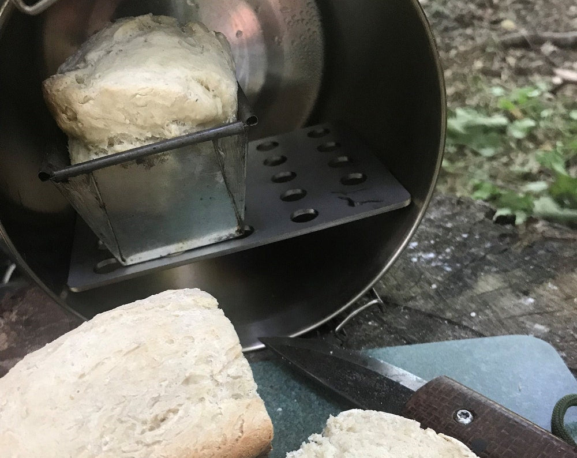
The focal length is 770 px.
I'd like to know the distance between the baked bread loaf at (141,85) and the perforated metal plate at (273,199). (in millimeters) 84
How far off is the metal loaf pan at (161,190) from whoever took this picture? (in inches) 11.1
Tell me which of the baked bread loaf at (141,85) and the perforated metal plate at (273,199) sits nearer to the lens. baked bread loaf
